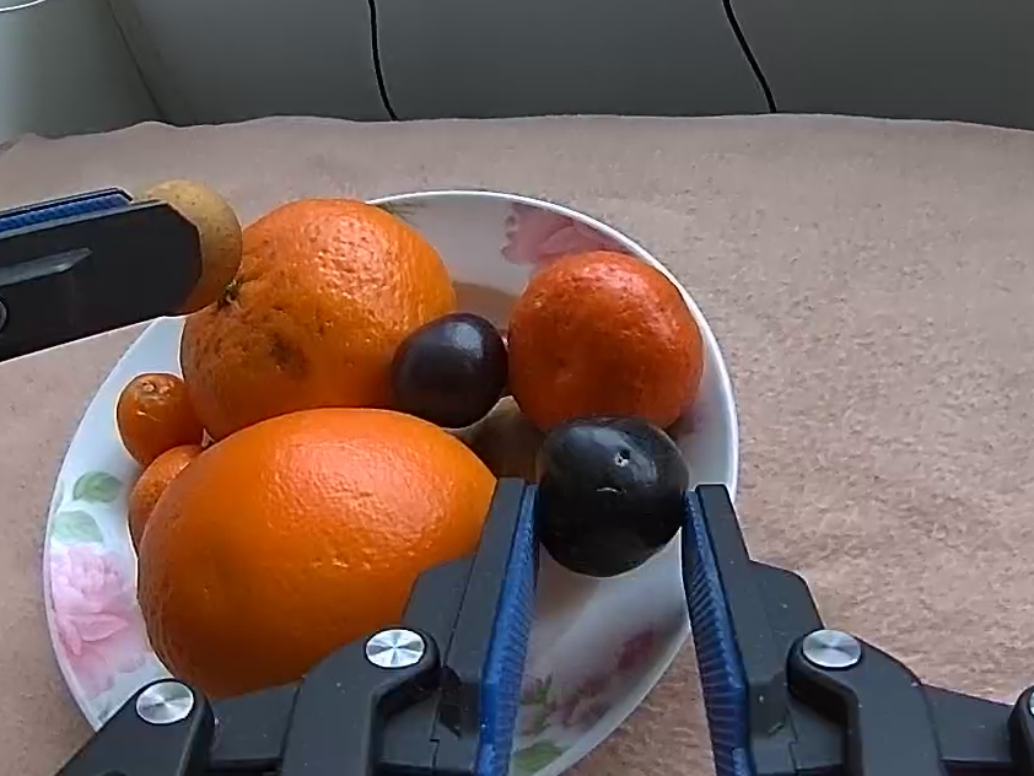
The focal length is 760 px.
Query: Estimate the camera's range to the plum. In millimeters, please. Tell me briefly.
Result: In this image, the depth of the plum is roughly 115 mm.
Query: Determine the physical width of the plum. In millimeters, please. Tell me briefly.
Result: A grasp on the plum requires a jaw opening of about 24 mm.
